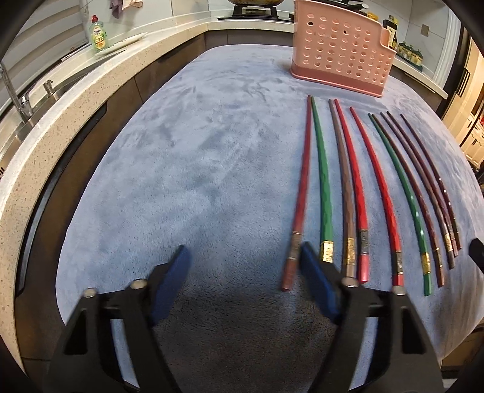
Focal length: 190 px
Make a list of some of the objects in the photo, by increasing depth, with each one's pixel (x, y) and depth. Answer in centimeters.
brown chopstick: [349, 269], 10.2 cm
red chopstick: [363, 261], 10.3 cm
red chopstick: [290, 268], 10.9 cm
green chopstick: [326, 244], 11.5 cm

